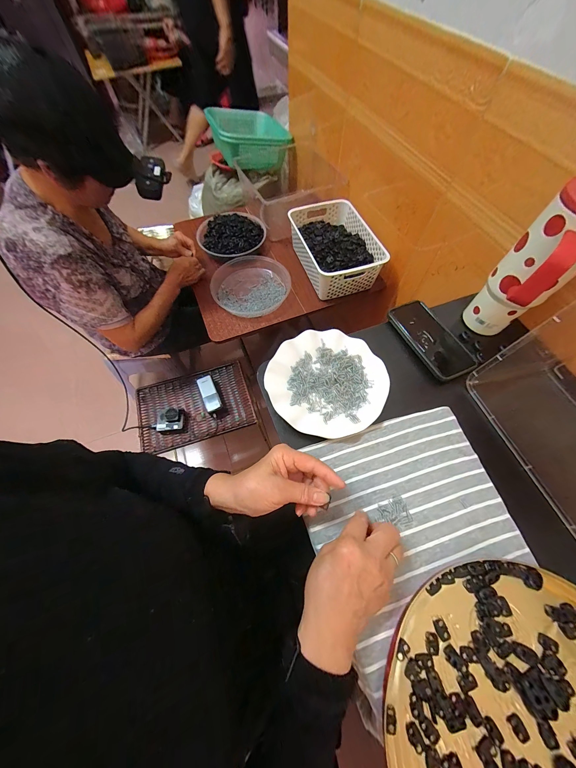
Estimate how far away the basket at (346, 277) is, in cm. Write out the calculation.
Opposite edges: (317, 202), (363, 291)
Real span ≈ 30.7 cm
Apparent span = sqrt((363 - 317)^2 + (291 - 202)^2) = 100 px
Focal length ≈ 260 px
Distance = focal length * real span / apparent span = 260 * 30.7 / 100 = 79.8 cm
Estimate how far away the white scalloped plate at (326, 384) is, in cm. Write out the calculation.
Opposite edges: (262, 382), (390, 382)
Real span ≈ 20.2 cm
Apparent span = 390 - 262 = 128 px
Distance = focal length * real span / apparent span = 260 * 20.2 / 128 = 41.0 cm
